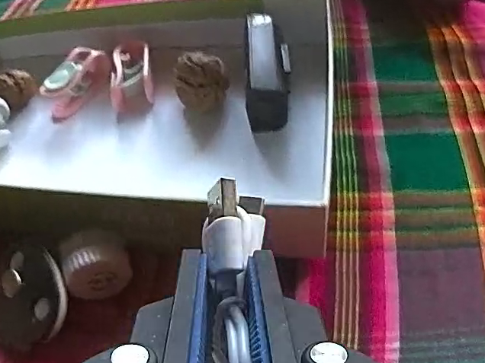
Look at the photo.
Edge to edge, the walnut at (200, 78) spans 2.8 centimetres.
